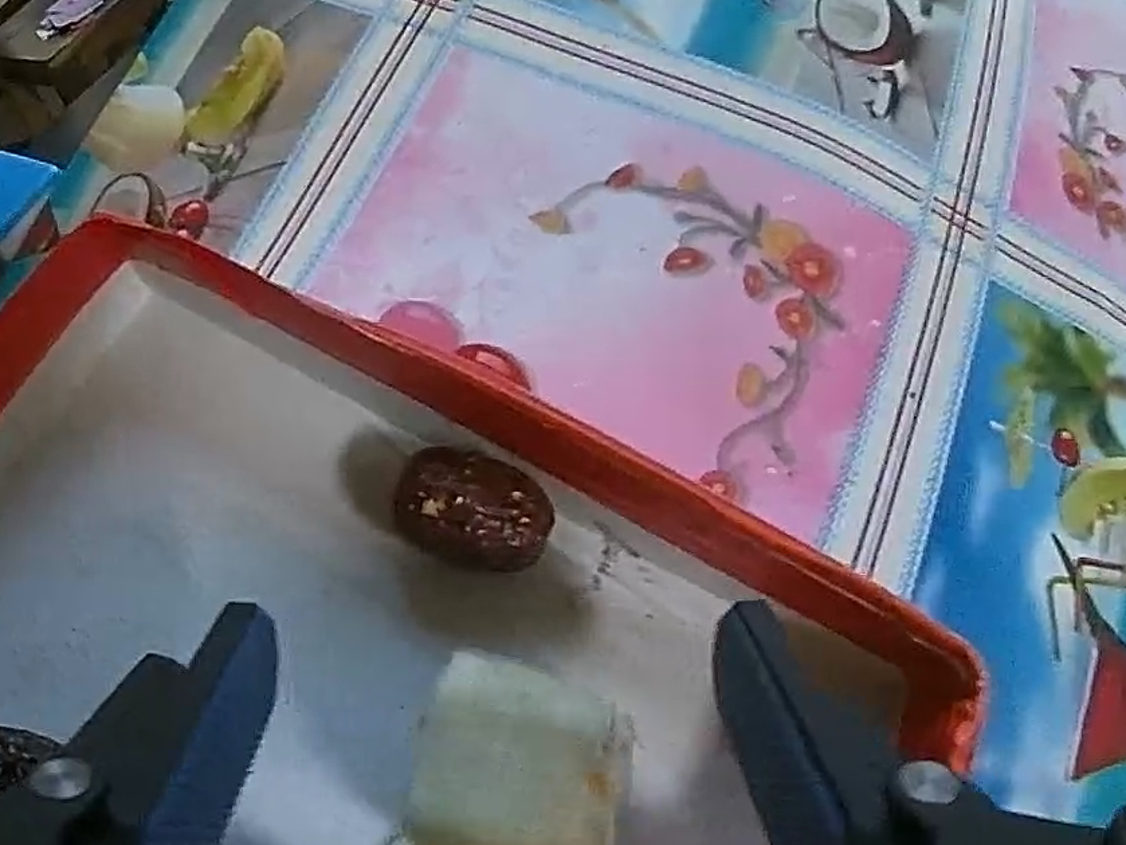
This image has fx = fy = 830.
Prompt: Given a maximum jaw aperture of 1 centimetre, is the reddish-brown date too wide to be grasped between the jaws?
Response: yes

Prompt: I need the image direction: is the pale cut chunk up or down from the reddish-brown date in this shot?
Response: down

